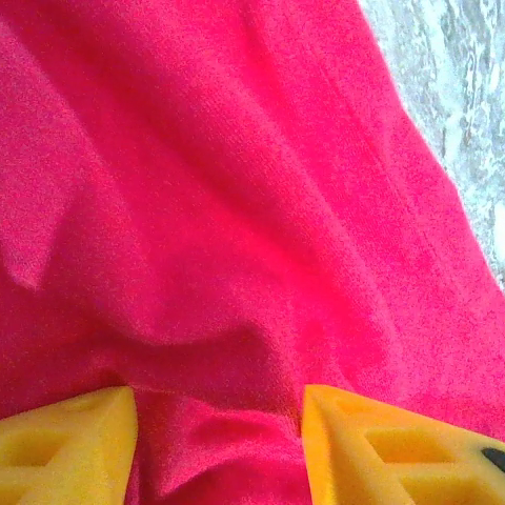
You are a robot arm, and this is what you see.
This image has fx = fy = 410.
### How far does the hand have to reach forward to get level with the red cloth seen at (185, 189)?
0.8 inches

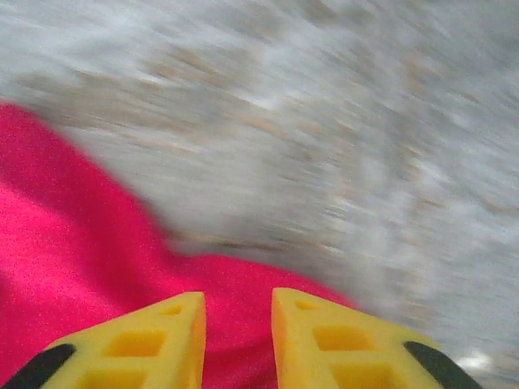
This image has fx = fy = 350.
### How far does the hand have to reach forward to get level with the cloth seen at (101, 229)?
2.4 inches

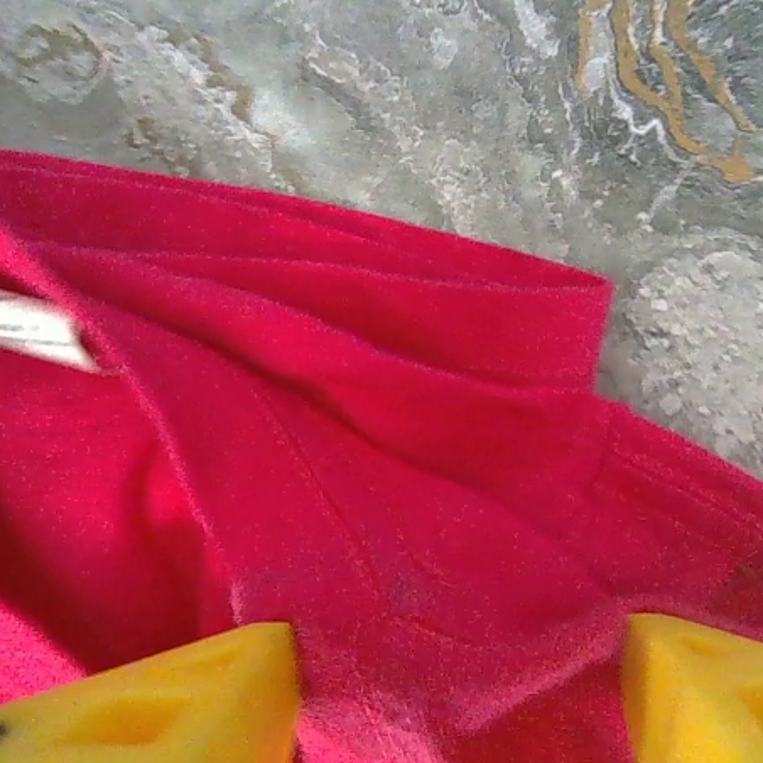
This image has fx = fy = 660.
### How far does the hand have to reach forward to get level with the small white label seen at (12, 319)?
1.6 inches

